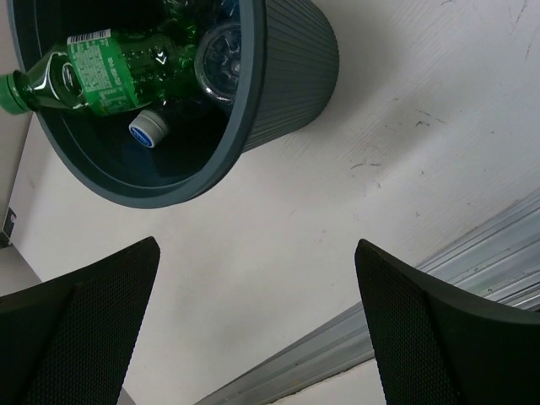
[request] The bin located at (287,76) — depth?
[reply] It's about 247 mm away.
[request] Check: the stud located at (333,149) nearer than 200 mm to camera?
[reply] I can't tell, because I don't see any stud.
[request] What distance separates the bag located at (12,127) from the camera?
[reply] I can't spot any bag.
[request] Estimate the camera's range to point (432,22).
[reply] Estimated at 331 mm.
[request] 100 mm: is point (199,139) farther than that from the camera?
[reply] Yes.
